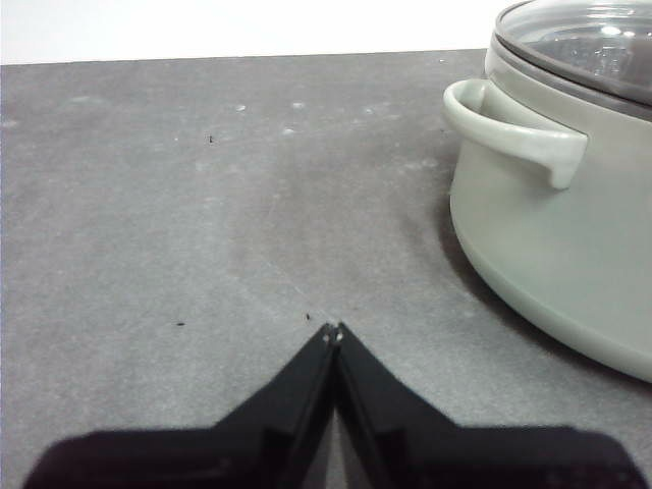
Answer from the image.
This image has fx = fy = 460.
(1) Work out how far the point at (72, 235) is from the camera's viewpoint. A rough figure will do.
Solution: 33 cm
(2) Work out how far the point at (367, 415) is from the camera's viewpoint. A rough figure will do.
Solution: 8 cm
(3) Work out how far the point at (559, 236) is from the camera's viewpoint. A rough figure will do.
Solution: 21 cm
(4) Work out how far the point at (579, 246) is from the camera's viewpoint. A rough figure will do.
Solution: 20 cm
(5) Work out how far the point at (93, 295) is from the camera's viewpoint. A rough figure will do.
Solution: 28 cm
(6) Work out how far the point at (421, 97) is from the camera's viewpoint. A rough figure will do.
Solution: 55 cm
